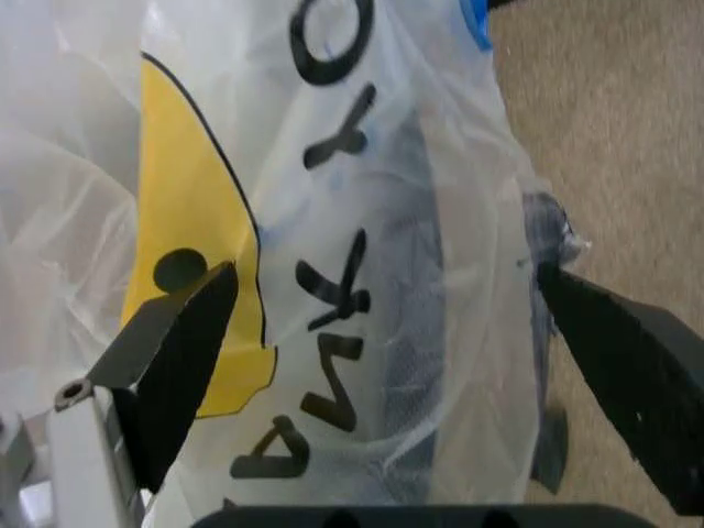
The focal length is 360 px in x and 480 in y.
Depth to the spot at pixel x=681, y=242, please.
Answer: 14.8 inches
What's the distance to the spot at pixel x=528, y=76 from the camera position?
Answer: 17.1 inches
Please tell me the depth of the spot at pixel x=691, y=114 as seen from the camera.
Answer: 15.1 inches
Determine the additional camera distance of the spot at pixel x=532, y=42 over the spot at pixel x=611, y=447.
Answer: 3.0 inches
Let me know whether the spot at pixel x=681, y=176 is farther from the camera than 6 inches.
Answer: yes
